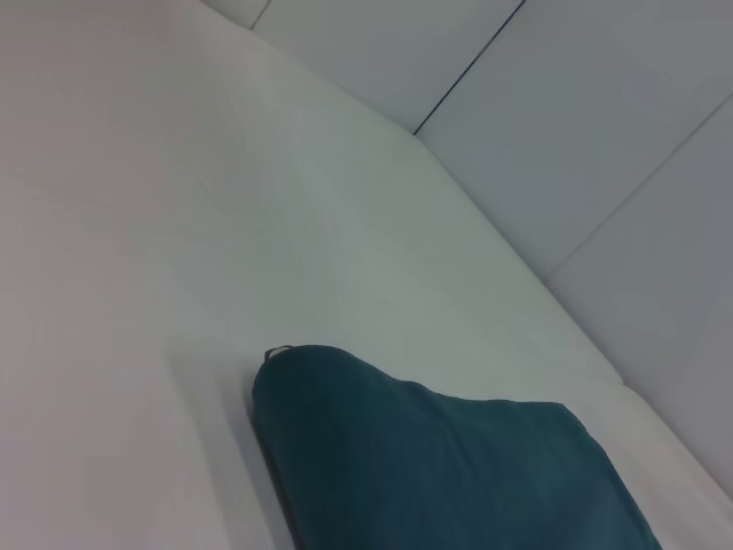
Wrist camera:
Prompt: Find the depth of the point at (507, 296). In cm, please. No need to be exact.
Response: 83 centimeters

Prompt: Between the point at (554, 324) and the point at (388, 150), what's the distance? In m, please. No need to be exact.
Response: 0.34 meters

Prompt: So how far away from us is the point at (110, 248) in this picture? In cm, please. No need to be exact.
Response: 36 centimeters

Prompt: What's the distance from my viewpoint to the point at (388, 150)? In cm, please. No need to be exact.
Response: 100 centimeters

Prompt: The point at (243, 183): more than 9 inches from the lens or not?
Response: yes

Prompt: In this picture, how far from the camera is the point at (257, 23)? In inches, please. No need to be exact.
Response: 38 inches

